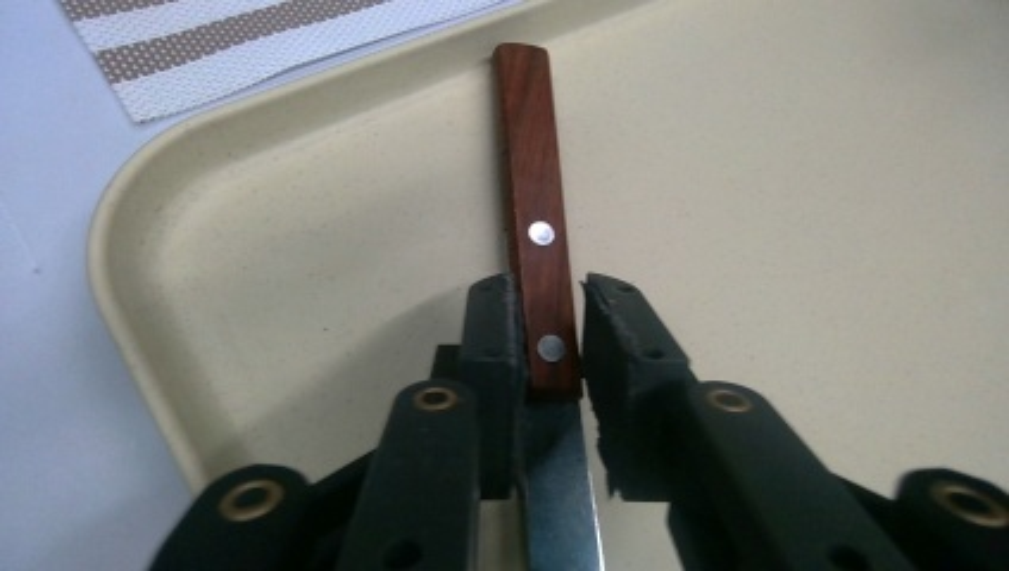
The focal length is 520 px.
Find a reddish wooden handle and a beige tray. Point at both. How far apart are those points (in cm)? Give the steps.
Reddish wooden handle: at (531, 203), depth ≈ 10.7 cm
Beige tray: at (132, 239), depth ≈ 10.3 cm
Difference in the image plane ≈ 8.1 cm
Depth difference = 10.7 - 10.3 = 0.4 cm
Straight-line distance = √(difference in the image plane² + depth difference²) = √(8.1² + 0.4²) = 8.1 cm
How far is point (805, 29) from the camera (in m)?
0.191
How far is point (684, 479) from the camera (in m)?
0.067
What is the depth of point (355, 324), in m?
0.111
